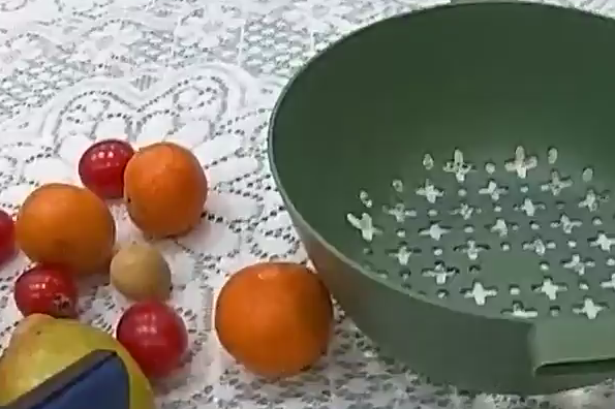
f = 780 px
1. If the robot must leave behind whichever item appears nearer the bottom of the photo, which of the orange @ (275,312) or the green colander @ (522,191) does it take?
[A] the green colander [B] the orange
[A]
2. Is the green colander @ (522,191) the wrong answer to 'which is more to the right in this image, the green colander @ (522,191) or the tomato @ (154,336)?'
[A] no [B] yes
[A]
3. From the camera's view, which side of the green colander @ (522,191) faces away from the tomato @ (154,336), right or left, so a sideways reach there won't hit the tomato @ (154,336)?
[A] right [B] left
[A]
